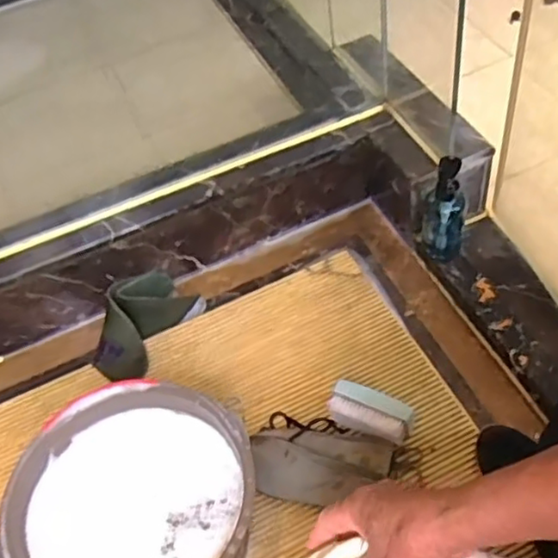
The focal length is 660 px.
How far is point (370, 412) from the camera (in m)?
0.871
